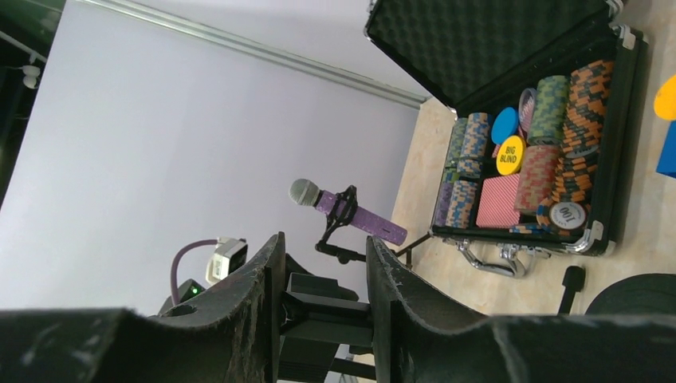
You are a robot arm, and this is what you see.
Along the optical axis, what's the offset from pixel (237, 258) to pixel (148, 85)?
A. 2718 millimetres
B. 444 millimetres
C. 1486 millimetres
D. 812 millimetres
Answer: B. 444 millimetres
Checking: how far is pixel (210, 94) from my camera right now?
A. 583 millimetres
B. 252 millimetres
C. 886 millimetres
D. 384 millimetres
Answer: C. 886 millimetres
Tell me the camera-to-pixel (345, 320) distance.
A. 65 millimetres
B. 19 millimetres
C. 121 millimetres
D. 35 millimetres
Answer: C. 121 millimetres
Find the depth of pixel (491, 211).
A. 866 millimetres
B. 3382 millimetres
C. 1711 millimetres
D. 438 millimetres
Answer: D. 438 millimetres
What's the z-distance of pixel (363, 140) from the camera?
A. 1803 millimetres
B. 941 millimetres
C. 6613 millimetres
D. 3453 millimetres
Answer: B. 941 millimetres
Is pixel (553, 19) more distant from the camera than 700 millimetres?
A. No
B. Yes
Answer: A. No
